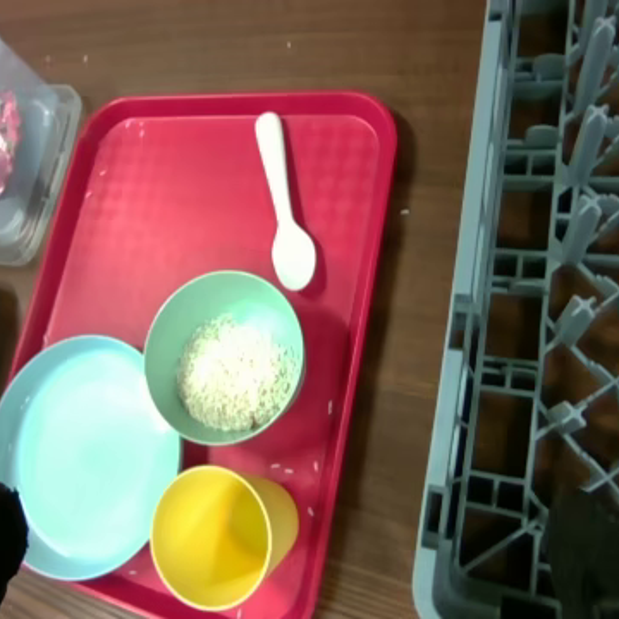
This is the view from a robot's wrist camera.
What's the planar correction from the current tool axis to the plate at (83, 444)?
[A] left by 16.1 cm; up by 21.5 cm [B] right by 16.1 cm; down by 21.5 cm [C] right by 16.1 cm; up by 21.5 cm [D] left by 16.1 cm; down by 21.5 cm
D
